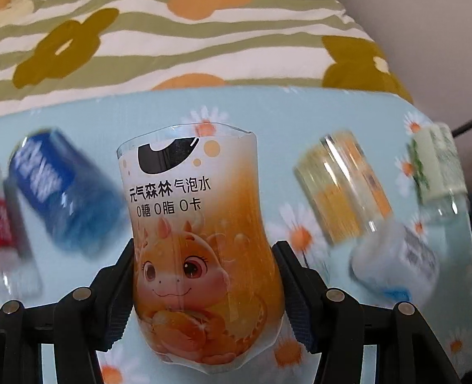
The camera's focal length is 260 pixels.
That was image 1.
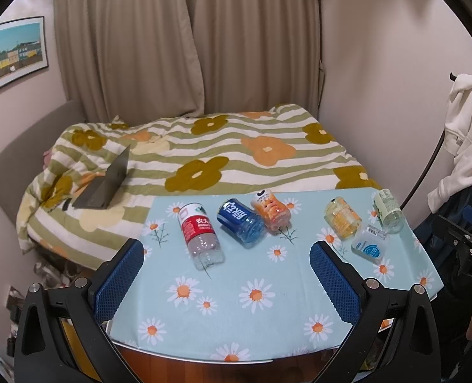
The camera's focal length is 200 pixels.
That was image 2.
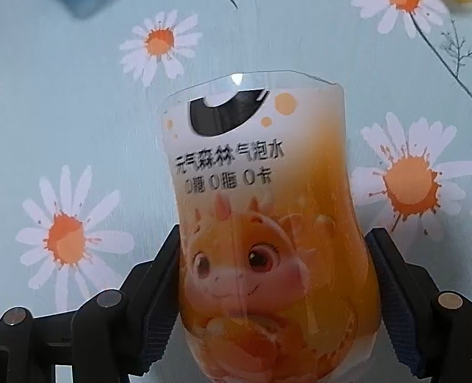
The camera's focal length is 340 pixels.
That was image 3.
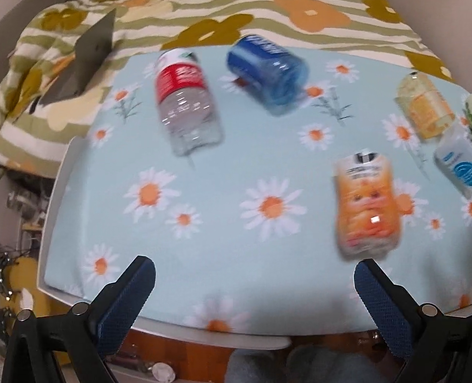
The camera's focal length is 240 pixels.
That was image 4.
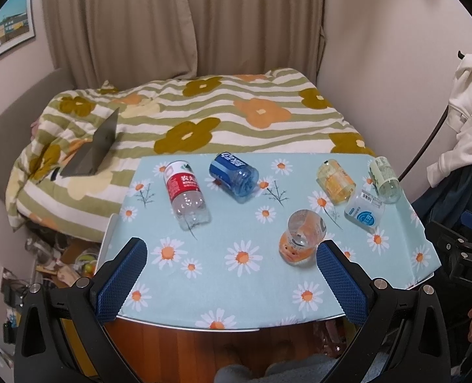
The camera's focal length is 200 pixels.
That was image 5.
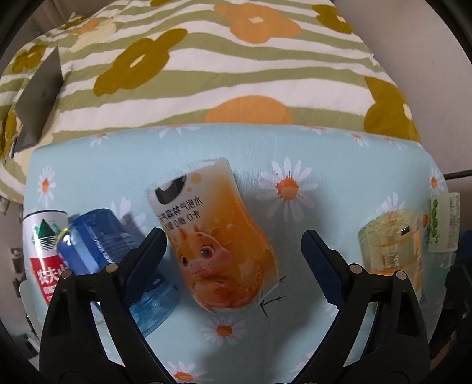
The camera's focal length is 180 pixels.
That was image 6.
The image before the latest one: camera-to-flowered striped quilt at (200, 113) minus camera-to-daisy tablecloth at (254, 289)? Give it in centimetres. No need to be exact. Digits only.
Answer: 64
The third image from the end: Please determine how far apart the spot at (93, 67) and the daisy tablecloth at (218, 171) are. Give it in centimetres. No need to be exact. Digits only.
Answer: 75
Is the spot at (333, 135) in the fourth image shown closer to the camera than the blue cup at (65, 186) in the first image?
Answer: no
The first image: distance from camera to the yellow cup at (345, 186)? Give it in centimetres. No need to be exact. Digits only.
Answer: 19
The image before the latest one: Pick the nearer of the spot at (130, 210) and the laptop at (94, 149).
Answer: spot at (130, 210)
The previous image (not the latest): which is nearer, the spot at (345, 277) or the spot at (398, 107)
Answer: spot at (345, 277)
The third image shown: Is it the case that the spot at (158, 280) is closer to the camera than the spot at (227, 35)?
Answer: yes
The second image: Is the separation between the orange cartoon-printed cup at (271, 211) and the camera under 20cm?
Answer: no
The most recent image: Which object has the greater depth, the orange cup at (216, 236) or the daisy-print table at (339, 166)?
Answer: daisy-print table
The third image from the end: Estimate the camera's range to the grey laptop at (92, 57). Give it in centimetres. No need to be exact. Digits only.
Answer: 59
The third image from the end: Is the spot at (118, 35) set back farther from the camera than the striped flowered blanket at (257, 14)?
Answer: yes
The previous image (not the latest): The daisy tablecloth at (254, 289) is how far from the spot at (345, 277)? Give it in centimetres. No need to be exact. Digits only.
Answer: 26
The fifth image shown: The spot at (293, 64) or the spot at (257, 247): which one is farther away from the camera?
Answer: spot at (293, 64)
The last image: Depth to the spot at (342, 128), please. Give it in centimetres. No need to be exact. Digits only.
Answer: 29
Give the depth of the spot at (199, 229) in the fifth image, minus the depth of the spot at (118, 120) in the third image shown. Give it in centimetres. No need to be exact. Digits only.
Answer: 23
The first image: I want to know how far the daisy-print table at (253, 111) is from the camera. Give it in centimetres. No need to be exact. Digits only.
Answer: 25
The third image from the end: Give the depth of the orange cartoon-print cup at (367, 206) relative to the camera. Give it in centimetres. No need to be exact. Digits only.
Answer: 17
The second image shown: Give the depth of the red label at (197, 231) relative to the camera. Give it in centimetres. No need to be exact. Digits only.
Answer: 36
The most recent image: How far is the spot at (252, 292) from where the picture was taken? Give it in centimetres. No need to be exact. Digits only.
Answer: 8
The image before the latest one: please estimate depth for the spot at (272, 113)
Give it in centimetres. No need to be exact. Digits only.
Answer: 98
